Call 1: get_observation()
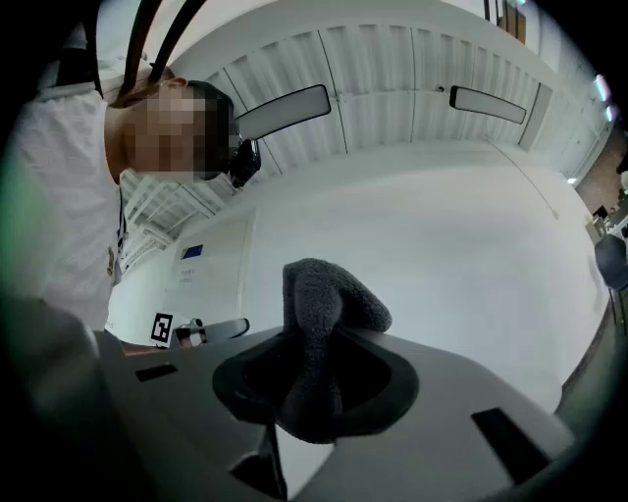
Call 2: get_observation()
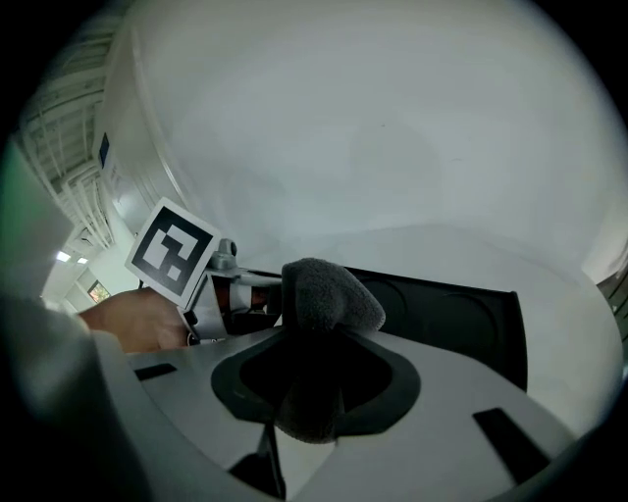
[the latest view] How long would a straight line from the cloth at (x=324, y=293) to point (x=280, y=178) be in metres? 0.371 m
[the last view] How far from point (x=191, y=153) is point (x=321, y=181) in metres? 0.453 m
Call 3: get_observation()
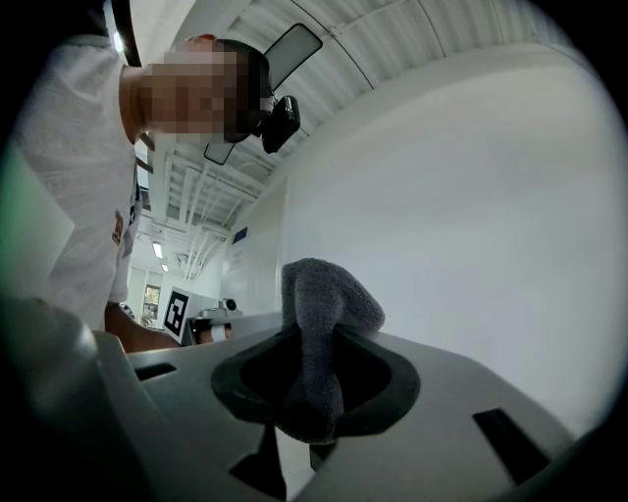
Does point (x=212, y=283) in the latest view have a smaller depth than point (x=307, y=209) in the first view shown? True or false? false
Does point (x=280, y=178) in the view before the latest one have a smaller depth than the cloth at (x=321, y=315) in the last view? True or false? false
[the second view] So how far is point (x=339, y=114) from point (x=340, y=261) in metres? 0.337 m
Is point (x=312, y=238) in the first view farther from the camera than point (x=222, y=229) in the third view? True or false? false
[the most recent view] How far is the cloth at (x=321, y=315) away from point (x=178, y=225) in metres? 2.633 m
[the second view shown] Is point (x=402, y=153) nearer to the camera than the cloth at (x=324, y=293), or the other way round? the cloth at (x=324, y=293)
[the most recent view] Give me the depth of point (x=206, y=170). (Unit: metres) 1.106 m
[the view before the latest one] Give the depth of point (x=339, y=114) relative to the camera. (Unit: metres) 0.242 m
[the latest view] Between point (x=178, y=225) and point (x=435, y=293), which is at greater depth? point (x=178, y=225)
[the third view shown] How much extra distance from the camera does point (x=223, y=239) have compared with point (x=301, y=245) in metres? 1.368 m
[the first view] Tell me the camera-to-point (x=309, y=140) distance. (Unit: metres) 1.194 m
